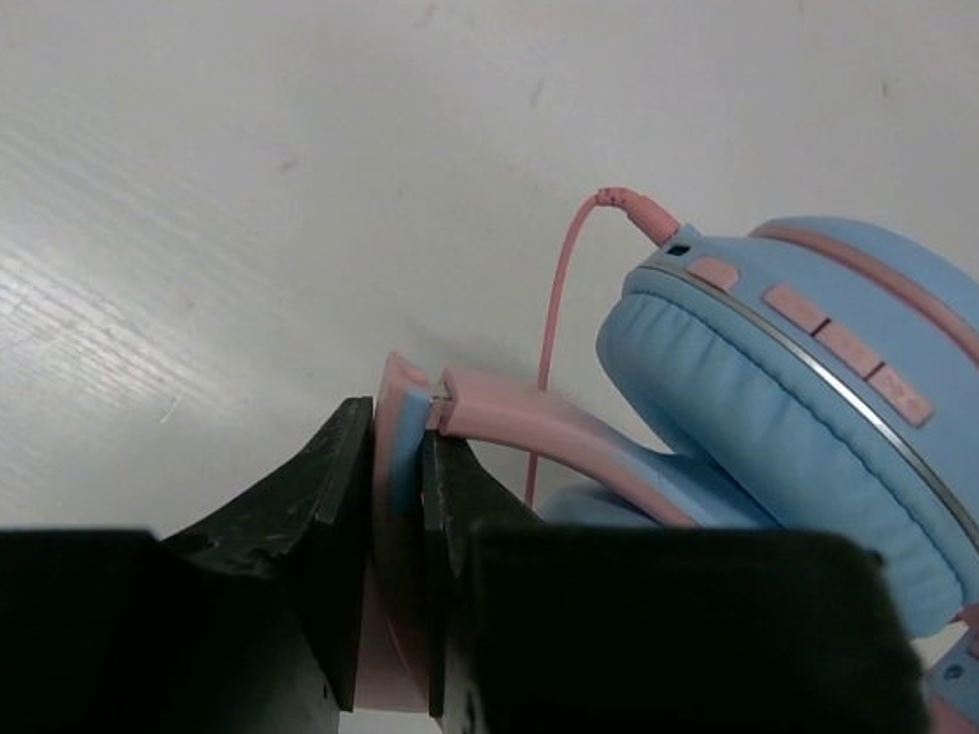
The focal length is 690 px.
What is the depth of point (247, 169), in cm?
28.0
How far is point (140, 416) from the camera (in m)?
0.255
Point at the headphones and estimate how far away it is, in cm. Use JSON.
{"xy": [801, 358], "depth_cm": 11.2}
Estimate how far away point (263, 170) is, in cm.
28.2
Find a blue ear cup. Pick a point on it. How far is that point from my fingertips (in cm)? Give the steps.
Where the fingertips would meet: at (397, 423), depth ≈ 14.9 cm
Blue ear cup: at (746, 393), depth ≈ 11.5 cm
Ahead = object depth - fingertip depth = 11.5 - 14.9 = -3.4 cm
Right of the fingertips ≈ 6.0 cm
Down from the fingertips ≈ -0.9 cm
Total distance = sqrt(ahead^2 + right^2 + down^2) = sqrt((-3.4)^2 + 6.0^2 + (-0.9)^2) = 7.0 cm
